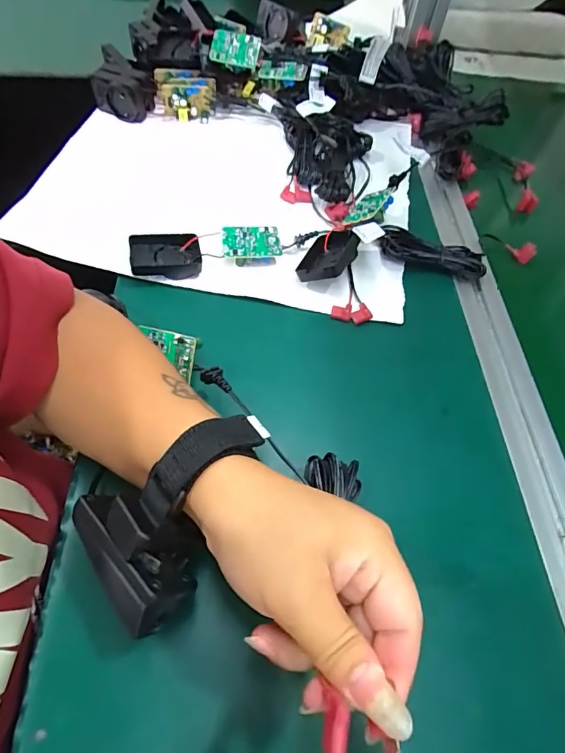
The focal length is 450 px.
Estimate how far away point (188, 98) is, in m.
0.495
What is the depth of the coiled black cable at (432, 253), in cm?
40.1
